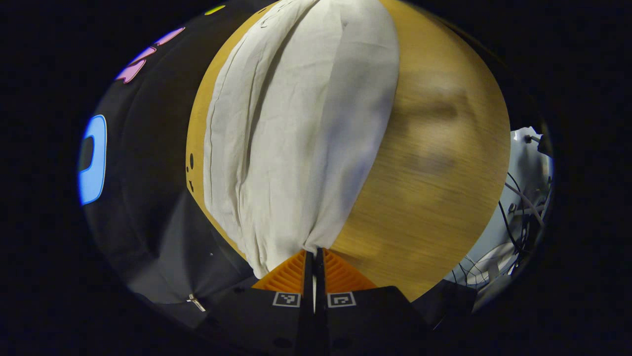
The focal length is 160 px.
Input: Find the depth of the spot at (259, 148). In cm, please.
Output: 16.1 cm, roughly.
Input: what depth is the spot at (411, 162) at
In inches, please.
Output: Around 3.3 in.
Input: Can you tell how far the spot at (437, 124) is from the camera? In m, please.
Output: I'd say 0.067 m.
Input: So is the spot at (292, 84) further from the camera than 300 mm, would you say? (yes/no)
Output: no
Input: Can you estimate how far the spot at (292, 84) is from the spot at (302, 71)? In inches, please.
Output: My estimate is 0.7 in.
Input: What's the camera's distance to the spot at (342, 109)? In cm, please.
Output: Roughly 9.5 cm from the viewpoint.
